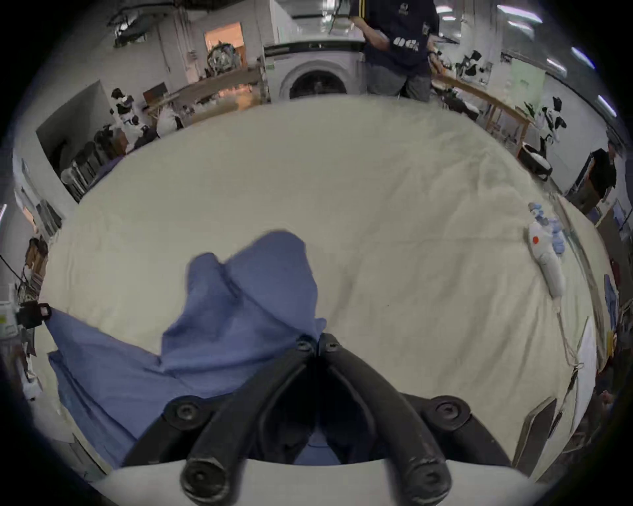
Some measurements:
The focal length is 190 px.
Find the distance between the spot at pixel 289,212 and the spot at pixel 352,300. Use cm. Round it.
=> about 13 cm
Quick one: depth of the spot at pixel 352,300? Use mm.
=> about 165 mm
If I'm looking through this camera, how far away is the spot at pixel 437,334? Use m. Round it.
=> about 0.14 m
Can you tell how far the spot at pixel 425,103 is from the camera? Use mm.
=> about 527 mm
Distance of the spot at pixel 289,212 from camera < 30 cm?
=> yep
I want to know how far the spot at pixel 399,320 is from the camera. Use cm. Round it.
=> about 15 cm
